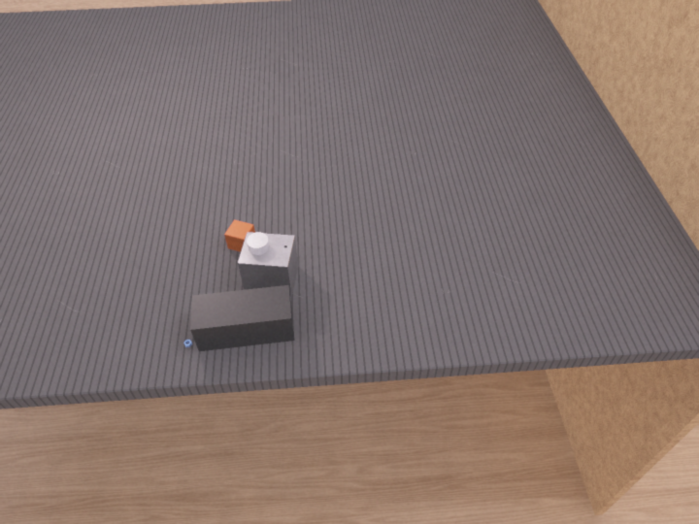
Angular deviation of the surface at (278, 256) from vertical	90 deg
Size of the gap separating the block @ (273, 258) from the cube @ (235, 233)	2.3 centimeters
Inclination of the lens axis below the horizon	49 deg
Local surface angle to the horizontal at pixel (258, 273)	90 deg
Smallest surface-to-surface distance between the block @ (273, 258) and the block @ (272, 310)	2.2 centimeters
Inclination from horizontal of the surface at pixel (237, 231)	1 deg
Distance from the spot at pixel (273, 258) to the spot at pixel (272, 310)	8.5 centimeters
